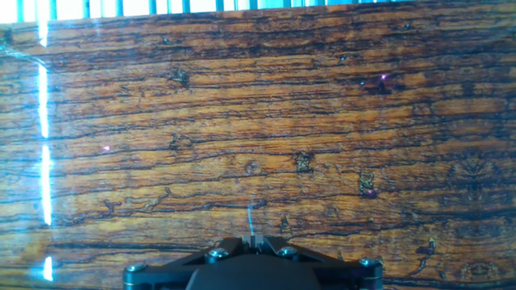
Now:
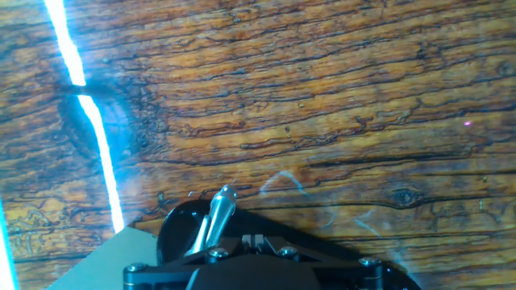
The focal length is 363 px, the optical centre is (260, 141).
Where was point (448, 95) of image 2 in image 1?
[196, 188]
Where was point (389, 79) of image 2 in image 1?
[141, 166]
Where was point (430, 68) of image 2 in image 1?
[181, 160]
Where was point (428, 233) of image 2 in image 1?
out of view
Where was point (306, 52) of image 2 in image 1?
[62, 131]
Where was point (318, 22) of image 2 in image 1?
[77, 103]
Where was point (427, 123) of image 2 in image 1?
[174, 214]
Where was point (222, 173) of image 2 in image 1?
out of view
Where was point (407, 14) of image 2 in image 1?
[163, 105]
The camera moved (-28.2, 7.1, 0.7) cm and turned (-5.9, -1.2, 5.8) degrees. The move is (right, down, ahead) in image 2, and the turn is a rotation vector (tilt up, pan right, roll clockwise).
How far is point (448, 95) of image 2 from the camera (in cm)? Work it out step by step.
In image 1: (196, 188)
Lens distortion: small
Corrected for the turn = (196, 188) rotated by (5.9, 1.2, -5.8) degrees = (207, 156)
Shift in x = 207 - 448 = -241 px
Pixels from centre = 207 - 260 = -53 px
Depth = (focal length * move right - pixels from centre * move ahead) / shift = (363 * (-28.2) - (-53) * 0.7) / (-241) = (-10236.6 - (-37.1)) / (-241) = -10199.5 / (-241) = 42.3 cm
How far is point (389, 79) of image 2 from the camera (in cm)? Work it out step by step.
In image 1: (141, 166)
Lens distortion: small
Corrected for the turn = (141, 166) rotated by (5.9, 1.2, -5.8) degrees = (151, 140)
Shift in x = 151 - 389 = -238 px
Pixels from centre = 151 - 260 = -109 px
Depth = (focal length * move right - pixels from centre * move ahead) / shift = (363 * (-28.2) - (-109) * 0.7) / (-238) = (-10236.6 - (-76.3)) / (-238) = -10160.3 / (-238) = 42.7 cm
